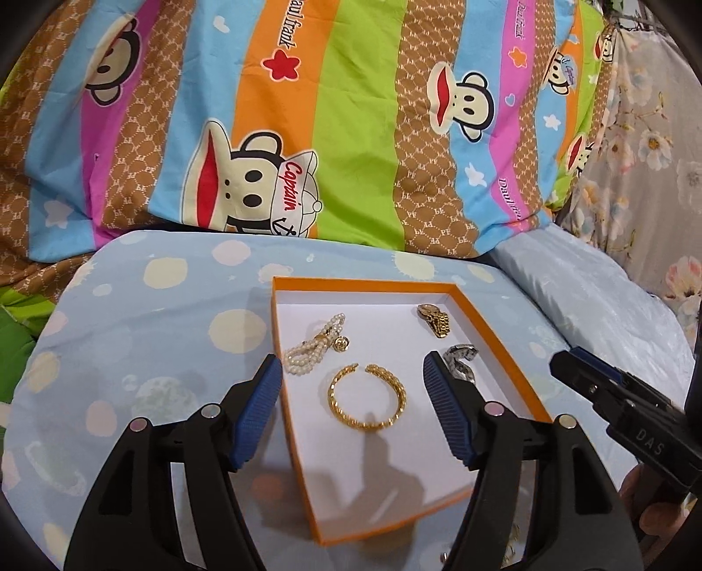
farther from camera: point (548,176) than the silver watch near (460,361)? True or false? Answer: true
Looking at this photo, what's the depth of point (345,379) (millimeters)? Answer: It's roughly 200mm from the lens.
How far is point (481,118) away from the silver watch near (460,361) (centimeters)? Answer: Approximately 55.4cm.
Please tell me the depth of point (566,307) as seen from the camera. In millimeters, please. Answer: Point (566,307) sits about 333mm away.
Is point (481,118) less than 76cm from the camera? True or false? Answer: true
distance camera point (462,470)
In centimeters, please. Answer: 15.4cm or so.
